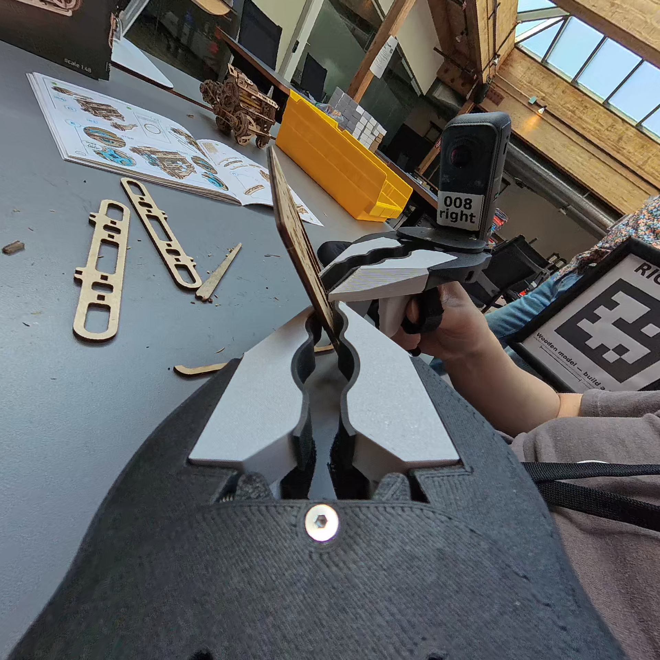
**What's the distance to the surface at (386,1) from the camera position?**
466.2 cm

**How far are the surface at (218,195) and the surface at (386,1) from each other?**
701.7 cm

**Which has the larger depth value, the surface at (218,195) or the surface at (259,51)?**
the surface at (259,51)

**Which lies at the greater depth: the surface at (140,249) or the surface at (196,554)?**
the surface at (140,249)

